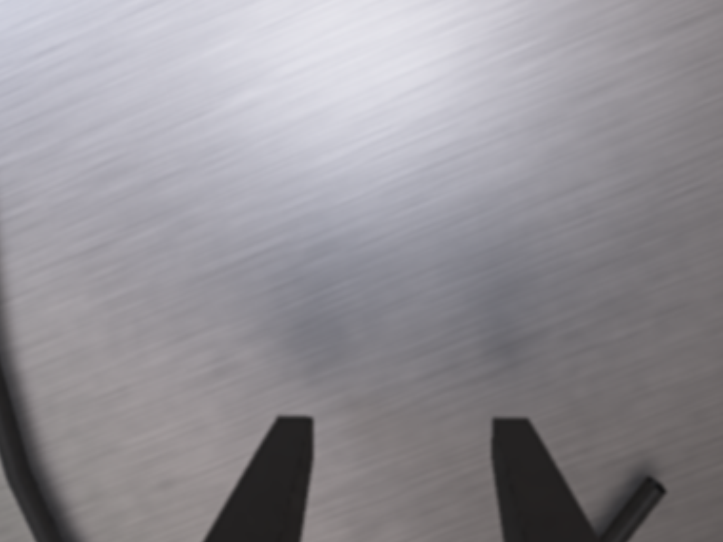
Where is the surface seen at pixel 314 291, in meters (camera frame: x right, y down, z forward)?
(-0.008, 0.004, 0.158)

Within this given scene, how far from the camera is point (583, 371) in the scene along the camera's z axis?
0.534 ft

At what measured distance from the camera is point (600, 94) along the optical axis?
145 millimetres

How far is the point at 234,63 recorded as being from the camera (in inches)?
5.68

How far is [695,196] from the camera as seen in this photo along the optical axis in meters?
0.150

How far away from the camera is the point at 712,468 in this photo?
0.169 m

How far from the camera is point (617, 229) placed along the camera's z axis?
0.502ft

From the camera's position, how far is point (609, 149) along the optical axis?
0.148m

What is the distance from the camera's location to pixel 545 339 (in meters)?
0.161

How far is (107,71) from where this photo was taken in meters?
0.145
